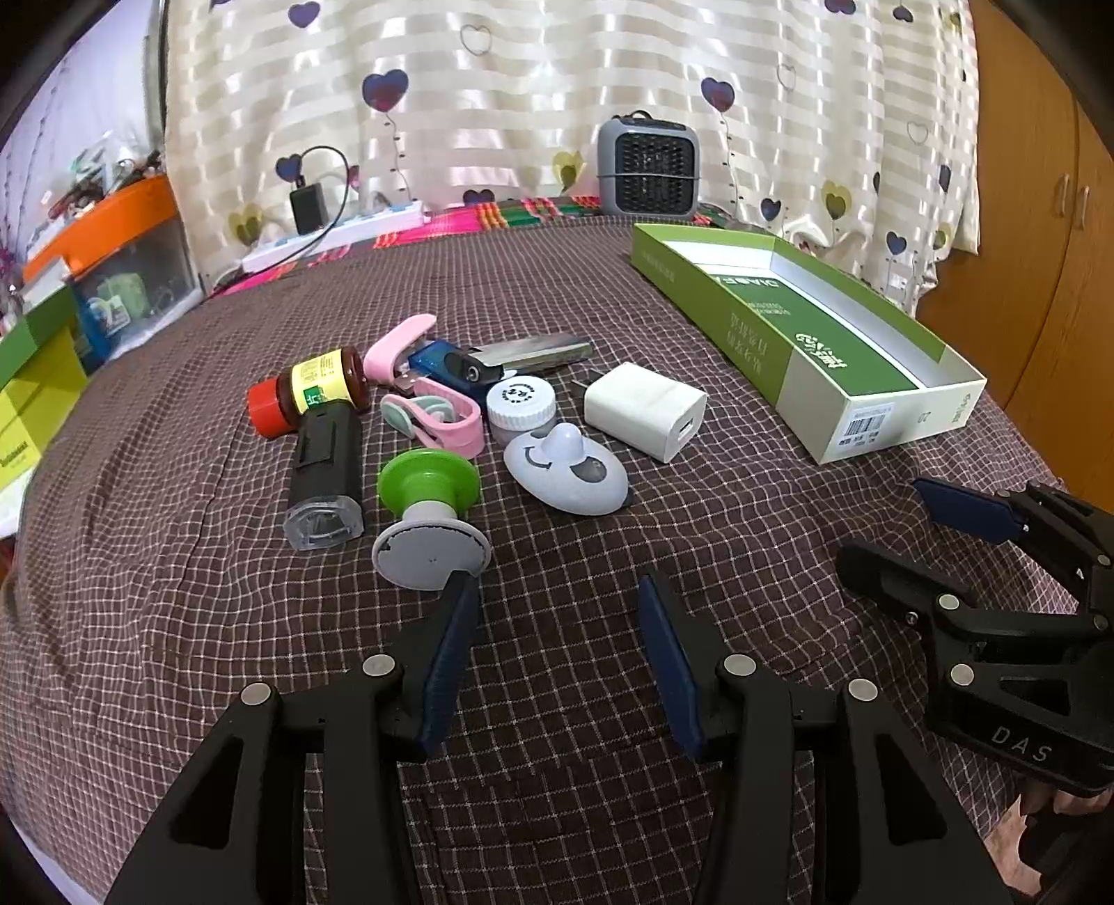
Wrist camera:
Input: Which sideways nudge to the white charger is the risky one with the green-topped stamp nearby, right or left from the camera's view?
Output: Left
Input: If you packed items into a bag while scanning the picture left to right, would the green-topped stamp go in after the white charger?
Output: No
